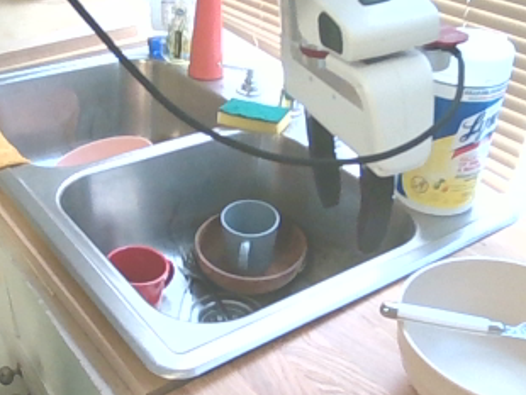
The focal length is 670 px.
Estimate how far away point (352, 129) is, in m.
0.485
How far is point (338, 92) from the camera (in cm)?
49.2
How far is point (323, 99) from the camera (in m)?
0.526
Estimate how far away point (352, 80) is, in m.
0.469
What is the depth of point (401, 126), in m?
0.439
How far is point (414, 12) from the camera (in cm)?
42.1
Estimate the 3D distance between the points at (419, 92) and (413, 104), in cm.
0.8
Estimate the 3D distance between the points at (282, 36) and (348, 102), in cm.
13.4
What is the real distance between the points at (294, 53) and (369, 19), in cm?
15.3
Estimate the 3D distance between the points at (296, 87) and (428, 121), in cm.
16.4
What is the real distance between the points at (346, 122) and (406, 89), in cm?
6.7
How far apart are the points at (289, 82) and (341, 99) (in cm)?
11.6
